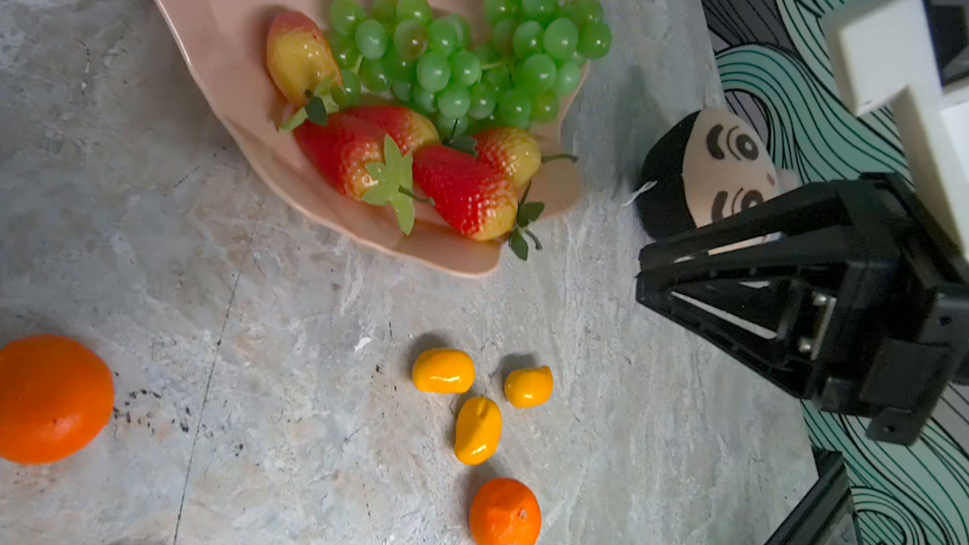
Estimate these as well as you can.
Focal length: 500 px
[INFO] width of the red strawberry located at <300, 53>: 0.031 m
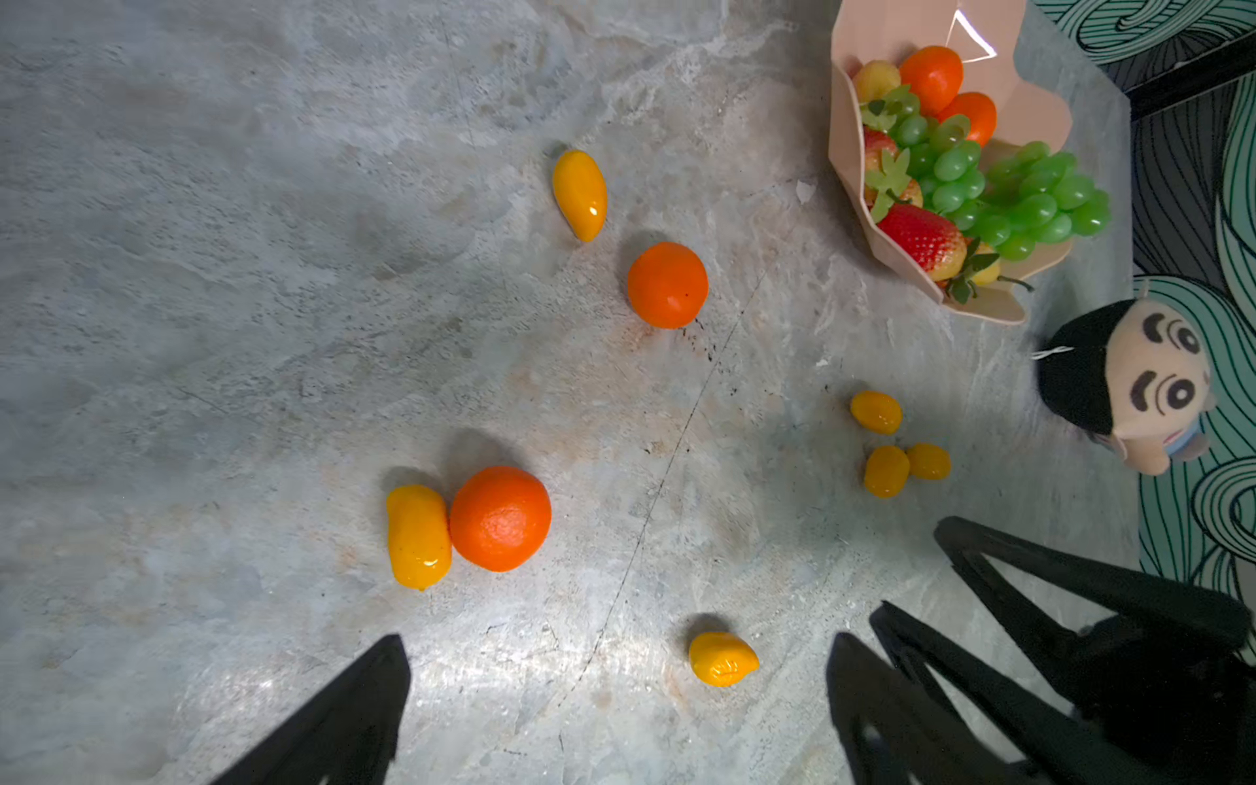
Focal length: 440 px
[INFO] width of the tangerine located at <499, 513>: 0.040 m
